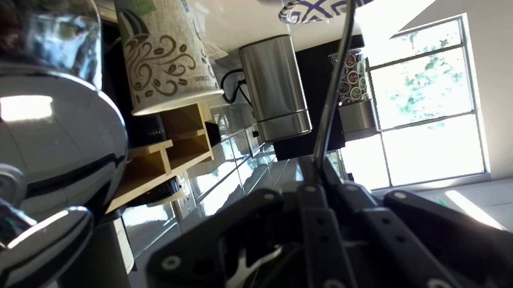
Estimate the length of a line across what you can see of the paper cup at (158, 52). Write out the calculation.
Real span: about 6.8 cm
Opposite edges: (124, 58), (202, 46)
Apparent span = sqrt((202 - 124)^2 + (58 - 46)^2) = 79 px
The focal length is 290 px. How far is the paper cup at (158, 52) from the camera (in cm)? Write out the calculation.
Distance = focal length * real span / apparent span = 290 * 6.8 / 79 = 25.0 cm
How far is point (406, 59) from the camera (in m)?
3.77
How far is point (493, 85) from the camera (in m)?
3.53
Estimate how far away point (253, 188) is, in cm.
107.8
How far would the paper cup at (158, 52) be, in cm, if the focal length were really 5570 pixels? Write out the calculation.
Distance = focal length * real span / apparent span = 5570 * 6.8 / 79 = 479.4 cm
